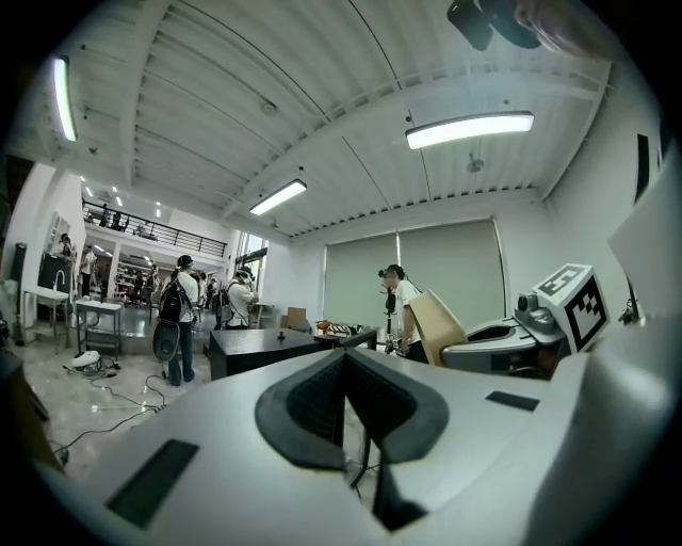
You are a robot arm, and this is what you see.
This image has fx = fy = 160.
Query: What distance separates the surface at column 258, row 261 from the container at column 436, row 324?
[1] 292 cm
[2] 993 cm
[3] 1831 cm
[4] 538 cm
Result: 4
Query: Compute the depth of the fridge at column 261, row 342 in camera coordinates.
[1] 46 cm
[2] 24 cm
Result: 1
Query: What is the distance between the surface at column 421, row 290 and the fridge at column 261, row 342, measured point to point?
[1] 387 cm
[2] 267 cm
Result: 2
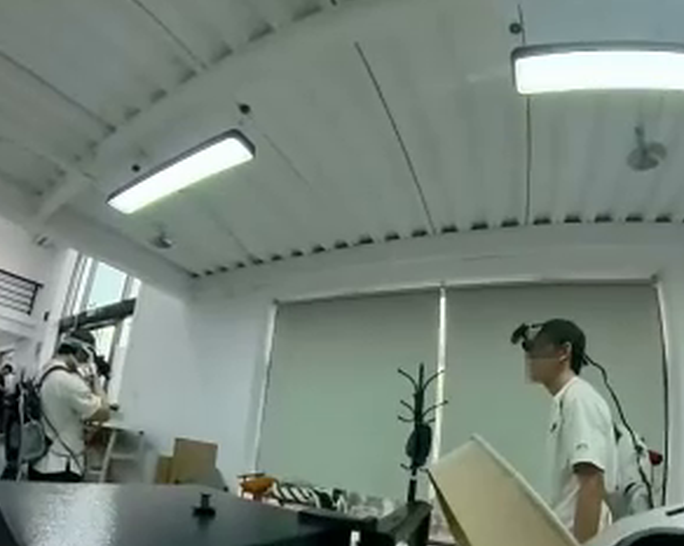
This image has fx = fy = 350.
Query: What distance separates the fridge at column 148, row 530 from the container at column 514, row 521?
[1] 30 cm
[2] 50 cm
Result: 1
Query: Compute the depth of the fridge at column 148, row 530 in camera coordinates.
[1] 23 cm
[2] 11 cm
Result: 1
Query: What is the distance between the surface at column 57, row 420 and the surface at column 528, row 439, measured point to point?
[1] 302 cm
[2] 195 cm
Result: 1
